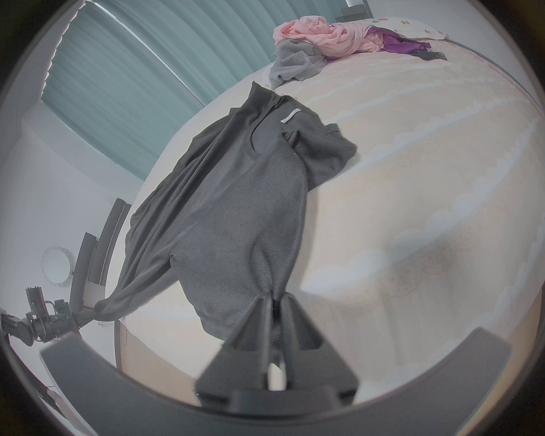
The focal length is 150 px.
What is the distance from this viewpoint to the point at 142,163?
162.5cm

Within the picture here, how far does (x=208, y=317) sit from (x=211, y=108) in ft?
3.060

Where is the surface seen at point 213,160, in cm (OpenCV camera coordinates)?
(-10.1, -9.8, 23.2)

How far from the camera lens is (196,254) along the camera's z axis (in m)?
0.134

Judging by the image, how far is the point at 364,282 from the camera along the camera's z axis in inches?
2.92

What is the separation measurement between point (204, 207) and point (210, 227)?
4.7 centimetres

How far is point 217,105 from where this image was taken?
1.970 feet

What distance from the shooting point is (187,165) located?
11.40 inches

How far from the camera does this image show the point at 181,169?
0.305 metres

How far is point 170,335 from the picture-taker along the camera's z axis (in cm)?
12.4

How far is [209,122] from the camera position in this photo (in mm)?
460

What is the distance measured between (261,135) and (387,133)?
162 millimetres

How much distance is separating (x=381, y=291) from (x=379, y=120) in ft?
0.532

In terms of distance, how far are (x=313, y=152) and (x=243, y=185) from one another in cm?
7.1

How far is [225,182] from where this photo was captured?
0.602ft

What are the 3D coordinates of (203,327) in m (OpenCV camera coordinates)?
(-0.063, 0.100, 0.106)

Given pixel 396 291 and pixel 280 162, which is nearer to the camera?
pixel 396 291

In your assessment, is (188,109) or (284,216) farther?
(188,109)

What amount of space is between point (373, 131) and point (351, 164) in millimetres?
52

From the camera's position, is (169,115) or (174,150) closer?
(174,150)

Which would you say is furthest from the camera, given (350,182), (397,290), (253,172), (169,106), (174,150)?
(169,106)

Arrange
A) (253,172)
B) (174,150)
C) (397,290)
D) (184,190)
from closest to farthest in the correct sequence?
(397,290) < (253,172) < (184,190) < (174,150)

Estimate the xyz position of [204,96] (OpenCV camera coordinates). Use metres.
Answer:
(-0.674, -1.196, 1.115)
